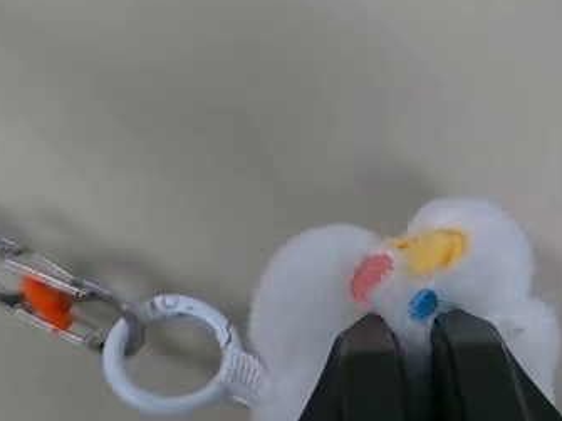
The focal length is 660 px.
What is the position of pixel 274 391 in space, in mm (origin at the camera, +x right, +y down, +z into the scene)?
(-1, 28, 102)

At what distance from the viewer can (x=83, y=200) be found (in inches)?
5.66

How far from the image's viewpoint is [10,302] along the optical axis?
13.2 centimetres

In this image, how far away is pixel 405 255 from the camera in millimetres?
94

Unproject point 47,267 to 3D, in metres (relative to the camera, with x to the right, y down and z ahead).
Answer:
(-0.046, 0.012, 0.135)

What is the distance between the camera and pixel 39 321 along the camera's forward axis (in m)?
0.131

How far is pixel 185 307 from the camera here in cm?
12.1

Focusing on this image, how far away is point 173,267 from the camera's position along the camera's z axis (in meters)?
0.135

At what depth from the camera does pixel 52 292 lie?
0.131 metres

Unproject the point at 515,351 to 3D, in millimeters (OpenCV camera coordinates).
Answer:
(35, 21, 95)

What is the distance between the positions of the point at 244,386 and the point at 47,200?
0.212ft

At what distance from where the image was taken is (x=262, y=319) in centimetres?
10.6

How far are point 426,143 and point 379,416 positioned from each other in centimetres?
7.7

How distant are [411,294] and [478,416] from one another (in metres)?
0.026

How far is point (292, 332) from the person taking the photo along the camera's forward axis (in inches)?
3.94
